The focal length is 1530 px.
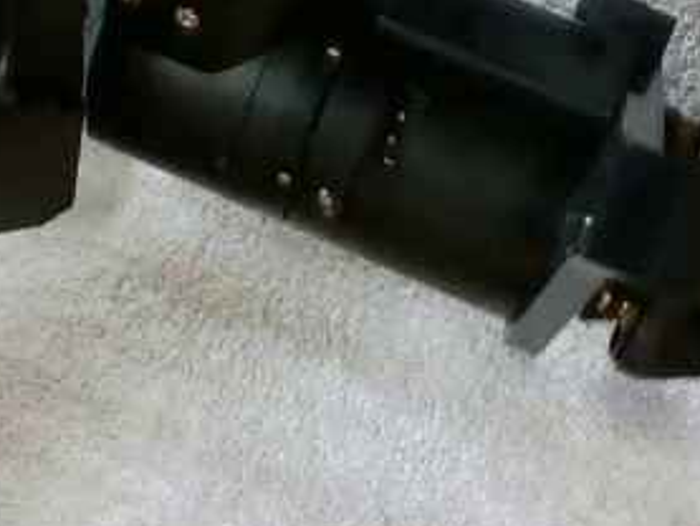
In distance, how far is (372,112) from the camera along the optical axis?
26.4cm

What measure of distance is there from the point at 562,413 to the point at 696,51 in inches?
4.10

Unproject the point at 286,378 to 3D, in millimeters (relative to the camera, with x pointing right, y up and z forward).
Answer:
(-19, -35, 477)

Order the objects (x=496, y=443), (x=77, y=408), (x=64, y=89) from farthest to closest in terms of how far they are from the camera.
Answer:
1. (x=77, y=408)
2. (x=496, y=443)
3. (x=64, y=89)

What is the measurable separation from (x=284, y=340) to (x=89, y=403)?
3.42 inches

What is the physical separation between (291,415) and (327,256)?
5.0cm

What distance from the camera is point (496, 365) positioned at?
0.429 metres

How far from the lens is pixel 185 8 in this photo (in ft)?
0.802

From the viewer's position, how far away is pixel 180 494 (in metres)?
0.492

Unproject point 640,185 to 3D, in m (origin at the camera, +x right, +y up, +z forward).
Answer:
(0.047, 0.012, 0.248)

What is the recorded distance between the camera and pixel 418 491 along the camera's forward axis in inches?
17.16

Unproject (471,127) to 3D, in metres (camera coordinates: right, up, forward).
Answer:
(0.021, 0.023, 0.265)

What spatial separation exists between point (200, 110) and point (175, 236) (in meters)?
0.260

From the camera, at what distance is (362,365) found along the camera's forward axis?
1.506ft

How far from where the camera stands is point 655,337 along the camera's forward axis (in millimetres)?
282

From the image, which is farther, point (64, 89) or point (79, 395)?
point (79, 395)

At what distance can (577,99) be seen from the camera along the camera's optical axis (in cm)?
26.6

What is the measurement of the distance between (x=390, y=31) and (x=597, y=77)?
1.48 inches

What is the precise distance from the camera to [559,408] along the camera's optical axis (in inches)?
16.31

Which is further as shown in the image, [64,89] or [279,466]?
[279,466]

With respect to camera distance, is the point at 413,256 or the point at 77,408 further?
the point at 77,408

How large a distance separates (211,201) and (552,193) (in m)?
0.263

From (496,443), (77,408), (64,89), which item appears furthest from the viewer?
(77,408)
